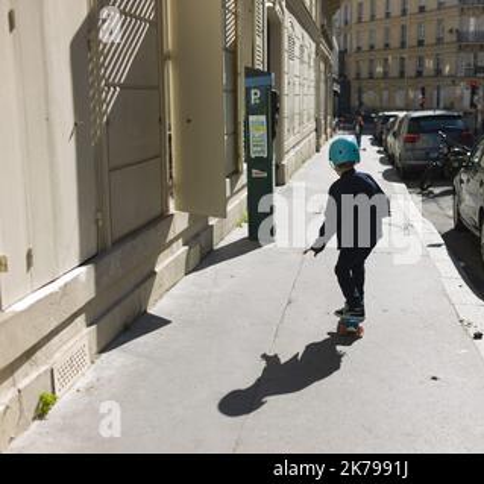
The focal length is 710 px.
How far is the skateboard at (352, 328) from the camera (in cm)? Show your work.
Endpoints: (337, 327), (364, 327)
True size ≈ 20.9 cm
Apparent size = 364 - 337 = 27 px
Distance = focal length · true size / apparent size = 710 · 20.9 / 27 = 549.6 cm
